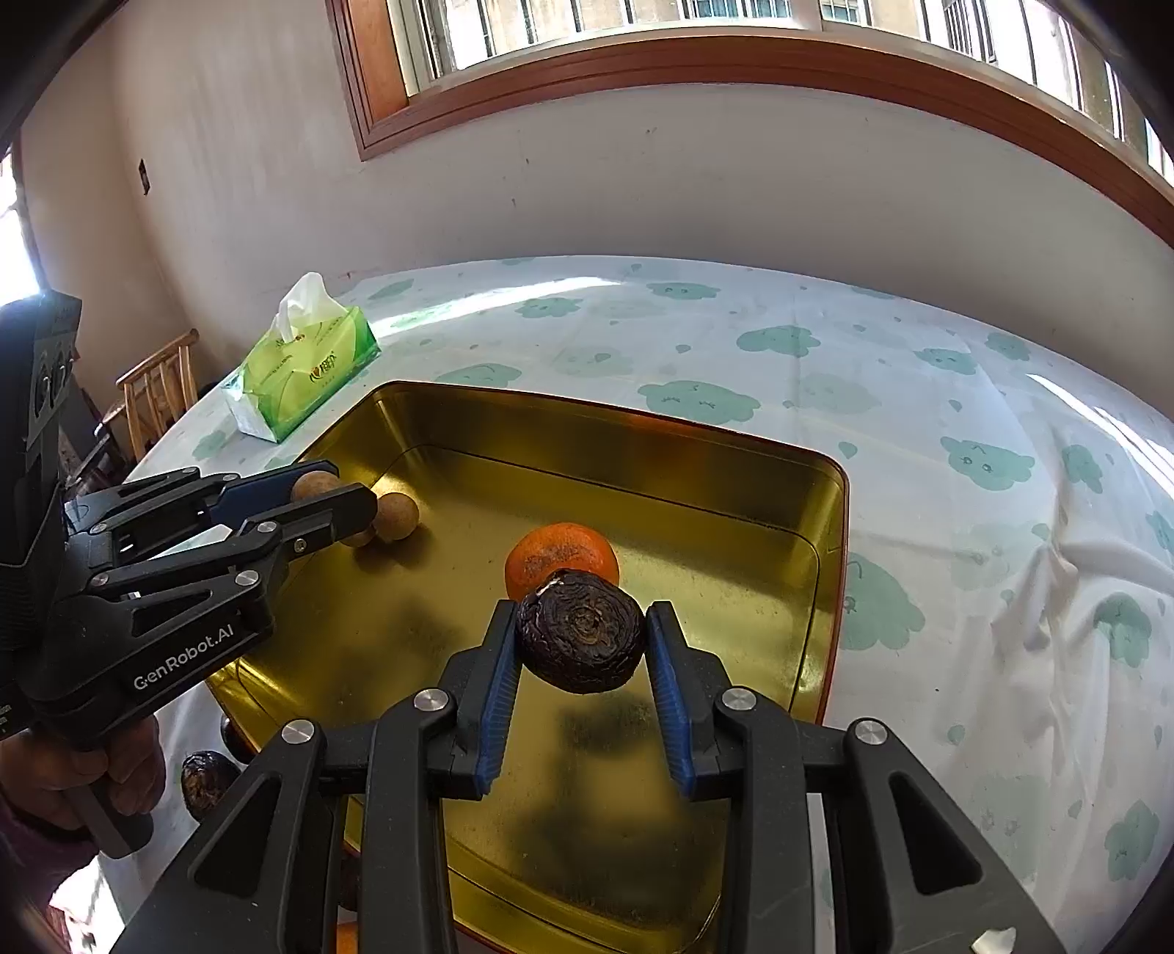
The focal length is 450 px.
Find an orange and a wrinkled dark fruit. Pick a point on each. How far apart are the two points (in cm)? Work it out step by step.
Orange: at (552, 548), depth ≈ 15.8 cm
Wrinkled dark fruit: at (580, 630), depth ≈ 10.7 cm
Difference in the image plane ≈ 1.8 cm
Depth difference = 15.8 - 10.7 = 5.1 cm
Total distance = sqrt(difference in the image plane^2 + depth difference^2) = sqrt(1.8^2 + 5.1^2) = 5.4 cm
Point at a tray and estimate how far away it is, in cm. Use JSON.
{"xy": [585, 849], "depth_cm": 11.3}
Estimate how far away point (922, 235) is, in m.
0.348
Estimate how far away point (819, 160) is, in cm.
35.7
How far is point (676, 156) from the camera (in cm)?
43.6
